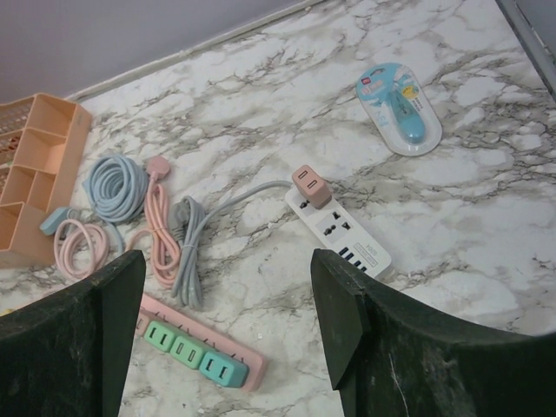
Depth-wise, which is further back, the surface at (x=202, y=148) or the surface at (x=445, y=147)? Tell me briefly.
Farther: the surface at (x=202, y=148)
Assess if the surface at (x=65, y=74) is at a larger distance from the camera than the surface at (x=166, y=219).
yep
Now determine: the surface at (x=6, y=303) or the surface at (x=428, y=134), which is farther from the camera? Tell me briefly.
Looks like the surface at (x=6, y=303).
